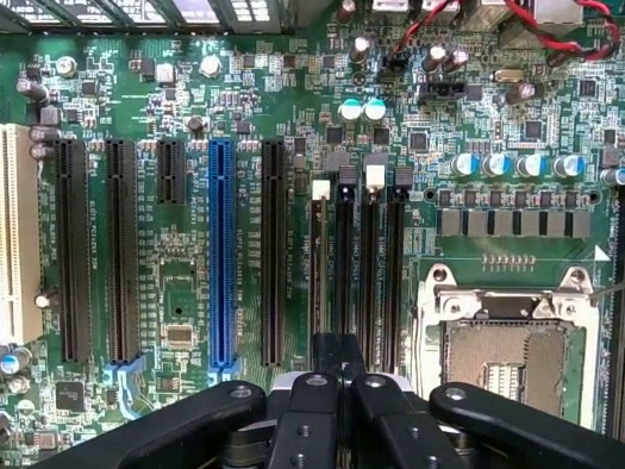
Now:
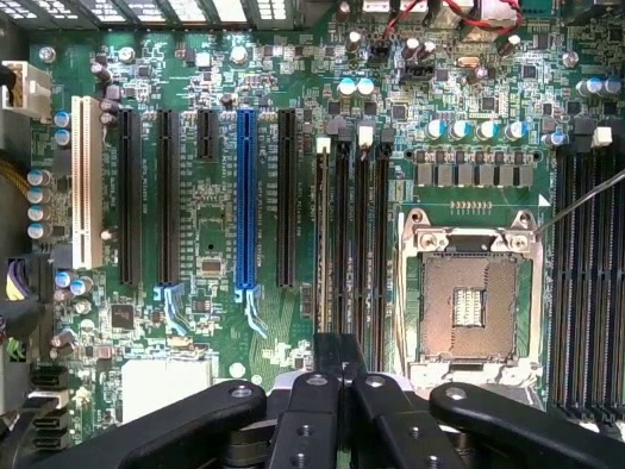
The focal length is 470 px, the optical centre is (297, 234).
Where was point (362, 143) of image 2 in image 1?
[370, 184]
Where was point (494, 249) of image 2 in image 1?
[537, 316]
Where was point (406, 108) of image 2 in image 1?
[427, 136]
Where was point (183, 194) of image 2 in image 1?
[143, 245]
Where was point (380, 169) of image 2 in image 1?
[393, 216]
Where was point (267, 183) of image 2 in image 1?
[248, 232]
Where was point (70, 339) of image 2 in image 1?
[5, 424]
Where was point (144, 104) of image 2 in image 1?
[90, 130]
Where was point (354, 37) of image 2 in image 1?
[360, 45]
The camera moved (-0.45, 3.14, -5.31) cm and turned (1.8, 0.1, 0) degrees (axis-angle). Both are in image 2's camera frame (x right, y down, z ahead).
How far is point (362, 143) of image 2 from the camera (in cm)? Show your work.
In image 1: (370, 184)
Lens distortion: small
Corrected for the turn = (370, 184) rotated by (-1.8, -0.1, 0) degrees = (369, 199)
Shift in y = 199 - 143 = 56 px
Pixels from centre = 199 - 234 = -35 px
Depth = (focal length * move down - pixels from centre * move ahead) / shift = (470 * 3.14 - (-35) * (-5.31)) / 56 = (1475.8 - 185.85) / 56 = 1289.95 / 56 = 23.0 cm
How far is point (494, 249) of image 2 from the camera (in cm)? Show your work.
In image 1: (537, 316)
Lens distortion: small
Corrected for the turn = (537, 316) rotated by (-1.8, -0.1, 0) degrees = (537, 331)
Shift in y = 331 - 249 = 82 px
Pixels from centre = 331 - 234 = 97 px
Depth = (focal length * move down - pixels from centre * move ahead) / shift = (470 * 3.14 - 97 * (-5.31)) / 82 = (1475.8 - (-515.07)) / 82 = 1990.87 / 82 = 24.3 cm
